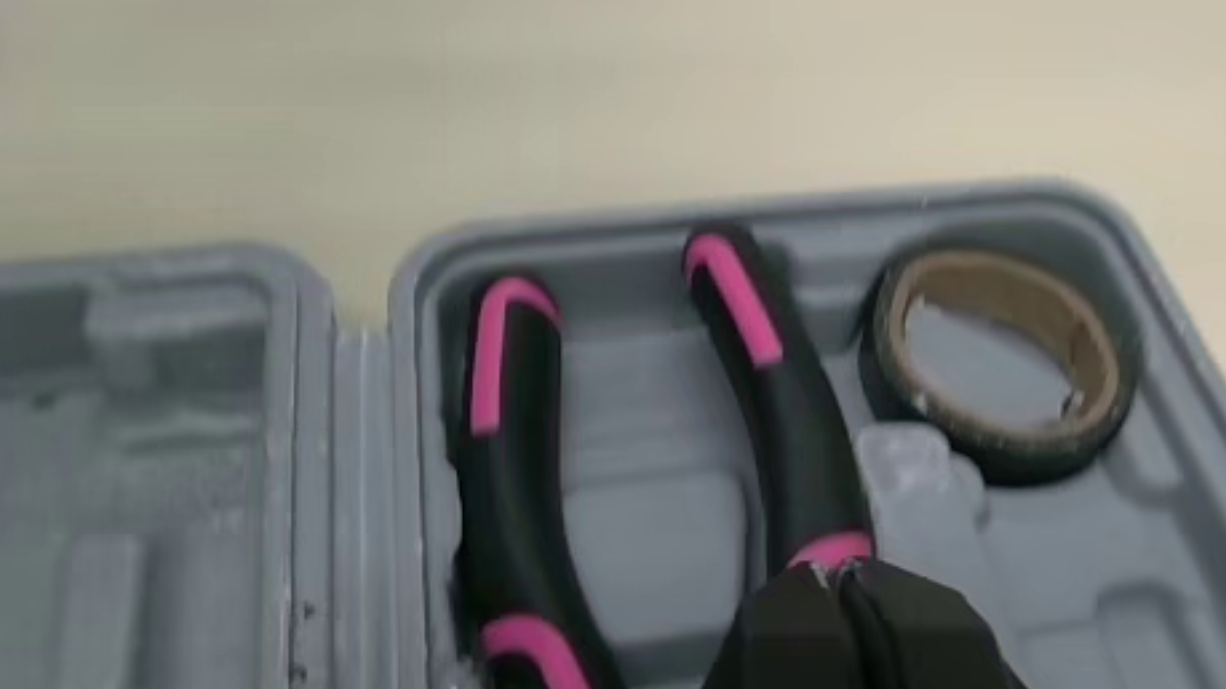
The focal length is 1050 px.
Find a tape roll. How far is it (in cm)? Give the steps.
Pixel: (1085, 329)
Opposite edges: (869, 319), (1124, 414)
Size in the image = √((1124 - 869)² + (414 - 319)²) = 272 px
True size ≈ 4.2 cm
Distance = focal length · true size / size in the image = 1050 · 4.2 / 272 = 16.2 cm
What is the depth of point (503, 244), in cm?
15.9
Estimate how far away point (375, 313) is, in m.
0.175
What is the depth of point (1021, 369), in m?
0.168
